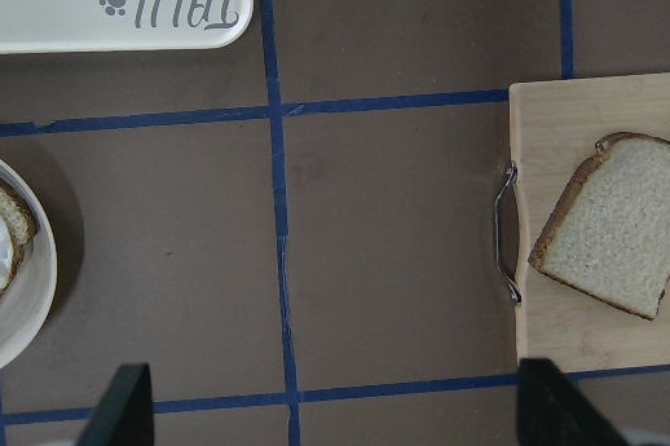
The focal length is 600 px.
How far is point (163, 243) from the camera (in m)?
0.485
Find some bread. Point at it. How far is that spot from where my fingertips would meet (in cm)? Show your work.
Where the fingertips would meet: pixel (330, 374), depth ~ 16.0 cm
Bread: pixel (621, 228), depth ~ 46.6 cm
Ahead = object depth - fingertip depth = 46.6 - 16.0 = 30.6 cm
Right of the fingertips ~ 24.9 cm
Down from the fingertips ~ -0.3 cm
Total distance = sqrt(ahead**2 + right**2 + down**2) = sqrt(30.6**2 + 24.9**2 + (-0.3)**2) = 39.5 cm
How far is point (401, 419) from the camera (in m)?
0.503
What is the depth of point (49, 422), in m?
0.496
